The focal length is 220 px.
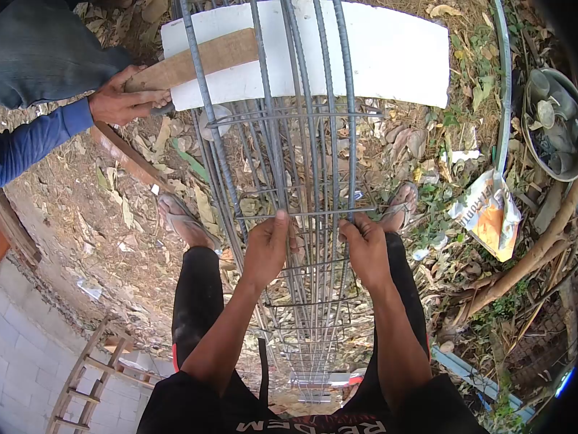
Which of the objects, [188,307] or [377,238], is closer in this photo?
[377,238]

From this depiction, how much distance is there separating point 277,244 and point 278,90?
11.04 inches

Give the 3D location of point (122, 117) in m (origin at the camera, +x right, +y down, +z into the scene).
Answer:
(-0.280, -0.174, 0.275)

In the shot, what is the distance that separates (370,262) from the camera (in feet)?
1.025

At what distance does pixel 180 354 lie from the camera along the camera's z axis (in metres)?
0.335

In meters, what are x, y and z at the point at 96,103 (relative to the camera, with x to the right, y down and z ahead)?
(-0.333, -0.204, 0.241)

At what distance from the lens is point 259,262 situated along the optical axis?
334mm

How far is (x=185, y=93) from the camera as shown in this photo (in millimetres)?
350

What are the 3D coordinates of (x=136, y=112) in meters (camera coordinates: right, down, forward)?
(-0.258, -0.182, 0.286)

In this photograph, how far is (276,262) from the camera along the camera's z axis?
0.336 m

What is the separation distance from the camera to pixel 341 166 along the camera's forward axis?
23.15 inches

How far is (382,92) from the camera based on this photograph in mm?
368

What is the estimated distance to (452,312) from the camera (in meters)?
0.834

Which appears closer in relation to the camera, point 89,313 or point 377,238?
point 377,238

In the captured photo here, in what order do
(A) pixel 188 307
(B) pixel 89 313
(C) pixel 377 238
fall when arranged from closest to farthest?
(C) pixel 377 238, (A) pixel 188 307, (B) pixel 89 313

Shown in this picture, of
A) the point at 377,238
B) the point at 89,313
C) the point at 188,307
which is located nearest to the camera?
the point at 377,238

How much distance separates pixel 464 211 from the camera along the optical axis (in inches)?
23.83

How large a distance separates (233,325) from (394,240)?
0.490m

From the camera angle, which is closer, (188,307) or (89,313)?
(188,307)

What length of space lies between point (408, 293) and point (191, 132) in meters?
0.653

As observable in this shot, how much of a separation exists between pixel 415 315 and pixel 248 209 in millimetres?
525

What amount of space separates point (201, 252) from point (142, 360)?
239.2cm

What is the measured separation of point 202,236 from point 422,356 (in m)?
0.681
